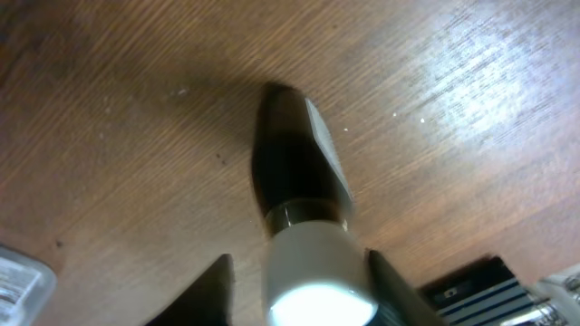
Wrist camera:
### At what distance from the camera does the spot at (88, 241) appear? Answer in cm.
21.0 centimetres.

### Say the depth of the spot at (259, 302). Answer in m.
0.260 metres.

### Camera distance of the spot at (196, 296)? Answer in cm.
6.6 centimetres.

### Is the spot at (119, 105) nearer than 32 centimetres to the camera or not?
Yes.

